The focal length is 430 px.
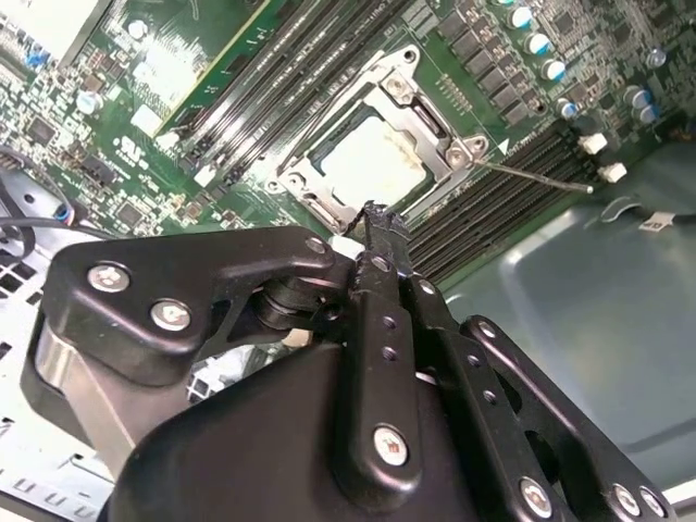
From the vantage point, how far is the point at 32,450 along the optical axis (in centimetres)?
23.0

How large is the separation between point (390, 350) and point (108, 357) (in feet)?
0.160

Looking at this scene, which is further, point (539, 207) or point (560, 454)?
point (539, 207)

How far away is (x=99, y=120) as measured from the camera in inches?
8.53

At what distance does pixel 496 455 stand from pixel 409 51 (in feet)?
0.592

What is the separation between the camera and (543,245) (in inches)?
9.45

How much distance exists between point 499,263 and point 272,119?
149 mm

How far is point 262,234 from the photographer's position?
0.105 meters

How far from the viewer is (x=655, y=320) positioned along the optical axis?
0.166m

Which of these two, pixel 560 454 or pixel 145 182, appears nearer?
pixel 560 454

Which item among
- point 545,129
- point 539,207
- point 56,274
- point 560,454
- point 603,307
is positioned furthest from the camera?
point 539,207

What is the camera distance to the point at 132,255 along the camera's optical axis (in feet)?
0.251

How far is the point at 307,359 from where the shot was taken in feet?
0.265

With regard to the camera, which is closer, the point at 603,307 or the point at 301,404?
the point at 301,404

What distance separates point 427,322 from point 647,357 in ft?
0.356

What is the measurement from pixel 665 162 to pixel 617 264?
61mm

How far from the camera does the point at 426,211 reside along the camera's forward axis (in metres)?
0.237

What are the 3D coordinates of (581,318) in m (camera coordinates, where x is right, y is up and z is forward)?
(0.105, -0.026, 0.191)

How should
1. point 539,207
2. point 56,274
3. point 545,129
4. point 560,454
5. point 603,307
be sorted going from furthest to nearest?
point 539,207, point 545,129, point 603,307, point 560,454, point 56,274

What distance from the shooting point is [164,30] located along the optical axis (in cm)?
19.4

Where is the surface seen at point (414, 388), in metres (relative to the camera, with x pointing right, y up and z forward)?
(0.012, -0.023, 0.077)

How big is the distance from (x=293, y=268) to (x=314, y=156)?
125 millimetres

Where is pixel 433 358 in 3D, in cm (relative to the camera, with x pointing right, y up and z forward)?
(2.0, -2.2, 9.7)
